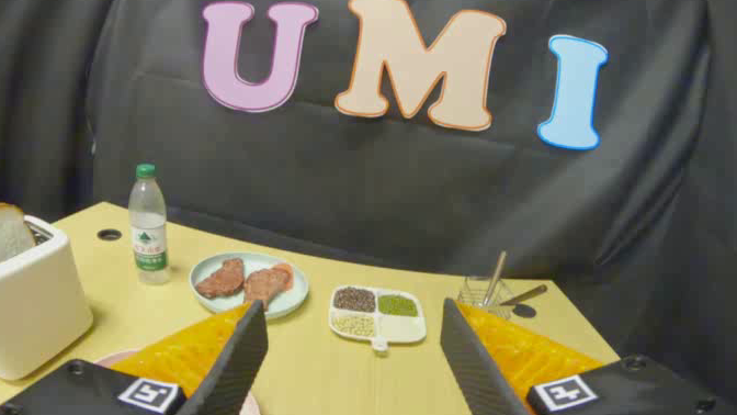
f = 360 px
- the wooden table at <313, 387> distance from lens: 40.8 centimeters
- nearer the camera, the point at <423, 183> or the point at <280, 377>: the point at <280, 377>
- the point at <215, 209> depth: 90.6 centimeters
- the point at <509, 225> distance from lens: 86.1 centimeters
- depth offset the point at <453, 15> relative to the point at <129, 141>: -10.9 centimeters
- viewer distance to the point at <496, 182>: 84.2 centimeters
